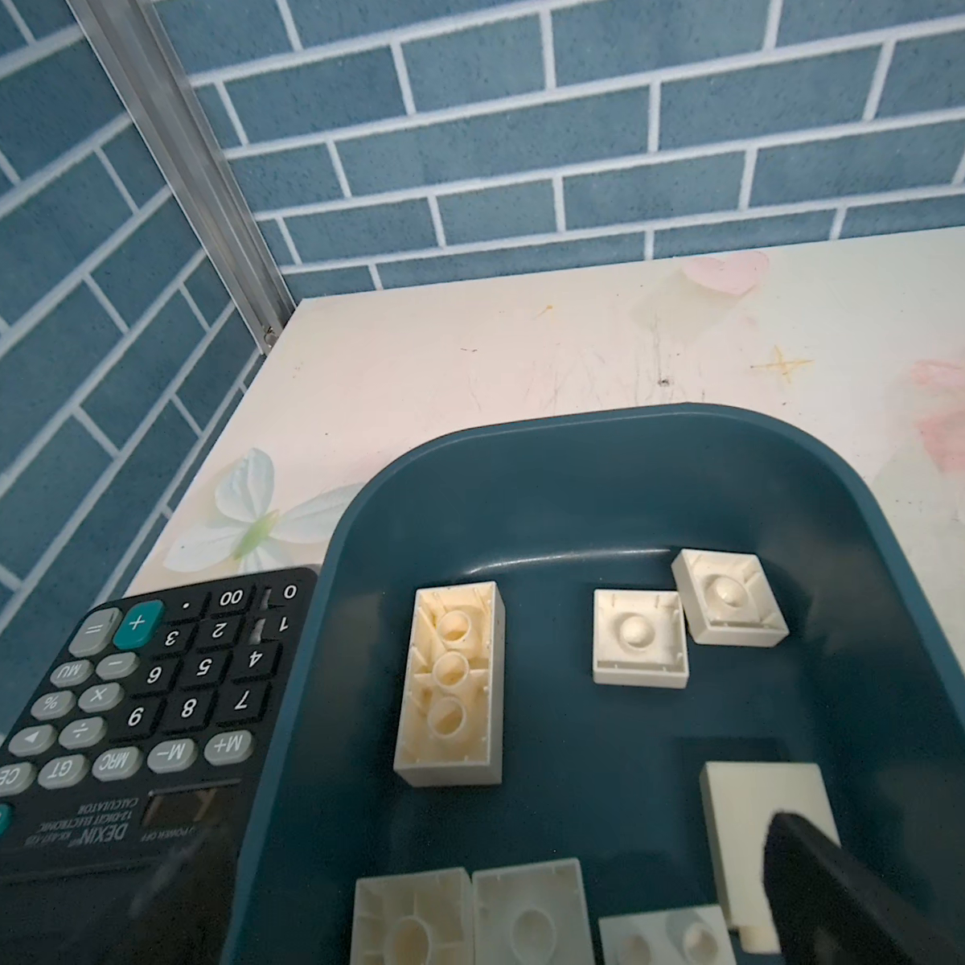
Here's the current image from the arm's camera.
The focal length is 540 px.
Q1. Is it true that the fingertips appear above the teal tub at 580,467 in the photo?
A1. No.

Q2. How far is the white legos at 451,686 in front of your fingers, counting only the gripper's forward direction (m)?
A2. Still 0.078 m.

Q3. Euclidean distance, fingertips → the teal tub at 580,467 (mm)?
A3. Around 136 mm, I'd say.

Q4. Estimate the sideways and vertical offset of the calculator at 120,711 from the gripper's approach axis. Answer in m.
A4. The sideways and vertical offset from the gripper's axis to the calculator at 120,711 is 0.145 m to the left and 0.068 m down.

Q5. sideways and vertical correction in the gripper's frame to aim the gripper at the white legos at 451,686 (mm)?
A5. It's 16 mm to the left and 44 mm down in the gripper's frame.

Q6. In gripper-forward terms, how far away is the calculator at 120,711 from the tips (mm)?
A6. The calculator at 120,711: 91 mm.

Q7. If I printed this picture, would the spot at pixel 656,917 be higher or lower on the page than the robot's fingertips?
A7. The spot at pixel 656,917 is lower in the picture.

